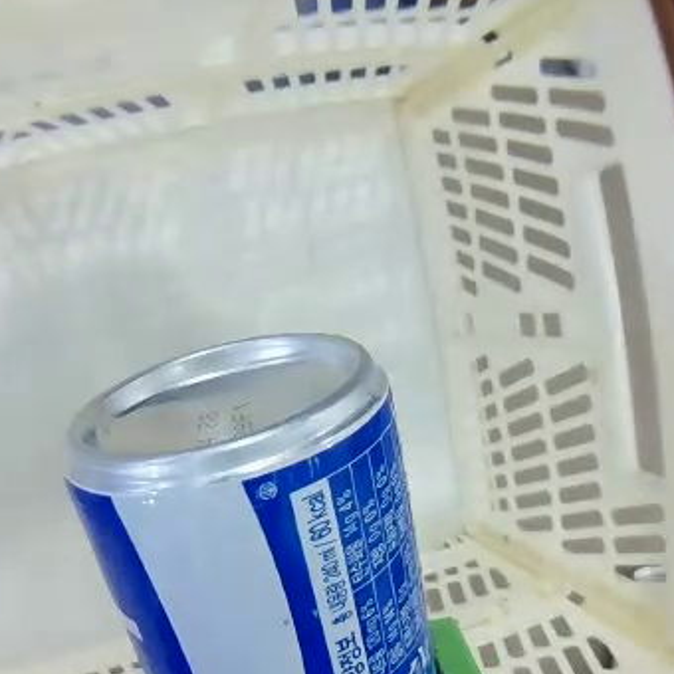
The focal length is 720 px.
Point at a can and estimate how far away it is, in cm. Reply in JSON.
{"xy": [238, 492], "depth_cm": 9.0}
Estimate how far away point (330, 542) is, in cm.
9.5
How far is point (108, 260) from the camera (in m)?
0.316
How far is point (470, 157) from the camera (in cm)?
28.7
